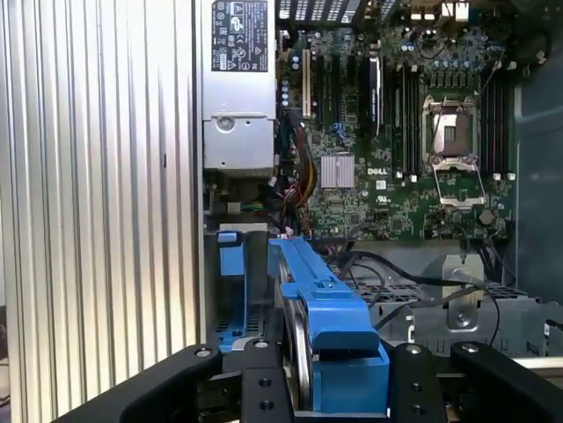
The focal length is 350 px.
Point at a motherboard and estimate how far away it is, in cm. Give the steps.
Pixel: (405, 101)
Opposite edges: (395, 23), (400, 240)
Size in the image = √((400 − 395)² + (240 − 23)²) = 217 px
True size ≈ 29.0 cm
Depth = focal length × true size / size in the image = 350 × 29.0 / 217 = 46.8 cm
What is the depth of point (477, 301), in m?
0.390
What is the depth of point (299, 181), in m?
0.401
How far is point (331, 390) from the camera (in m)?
0.095
